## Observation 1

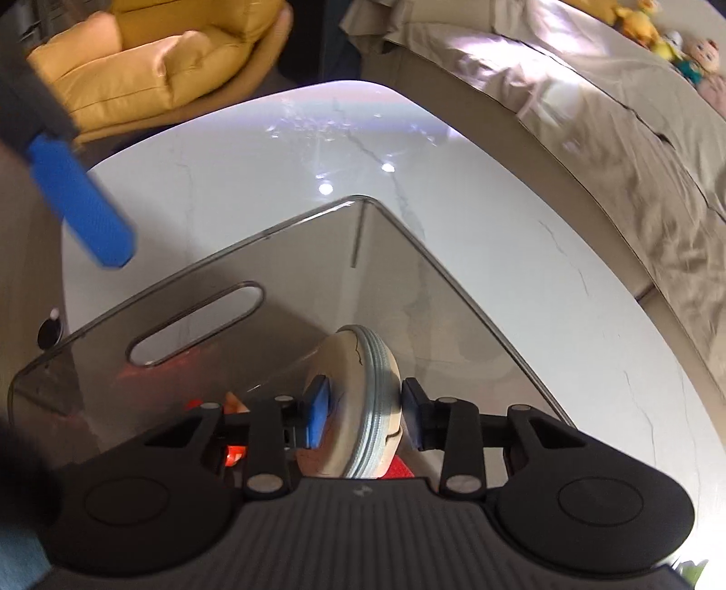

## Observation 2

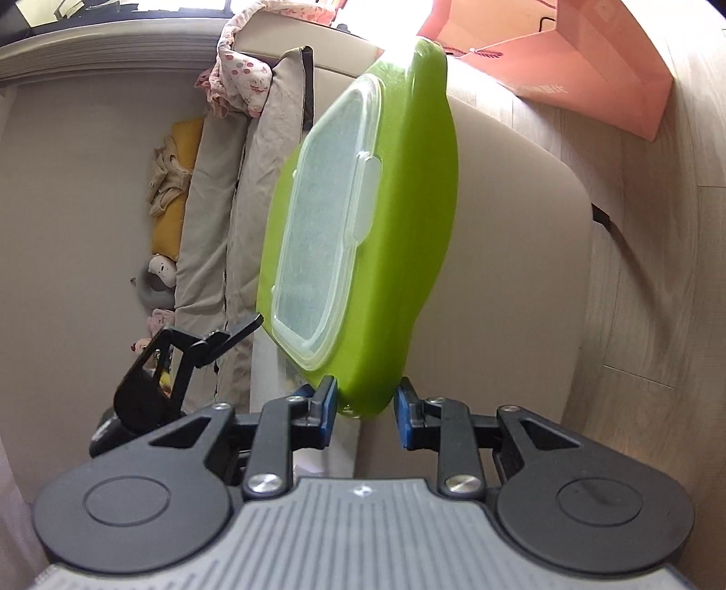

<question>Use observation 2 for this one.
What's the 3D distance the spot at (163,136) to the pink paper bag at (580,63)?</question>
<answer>Around 2075 mm.</answer>
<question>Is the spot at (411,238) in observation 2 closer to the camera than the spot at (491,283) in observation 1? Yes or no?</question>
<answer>Yes.</answer>
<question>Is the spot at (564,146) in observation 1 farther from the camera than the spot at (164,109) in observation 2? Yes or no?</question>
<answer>No.</answer>
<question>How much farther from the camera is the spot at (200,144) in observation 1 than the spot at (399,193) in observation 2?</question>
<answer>283 mm.</answer>
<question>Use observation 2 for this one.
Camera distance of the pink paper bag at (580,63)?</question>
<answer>Around 237 mm.</answer>
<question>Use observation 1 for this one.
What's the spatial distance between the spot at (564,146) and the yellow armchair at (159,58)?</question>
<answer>Around 943 mm.</answer>
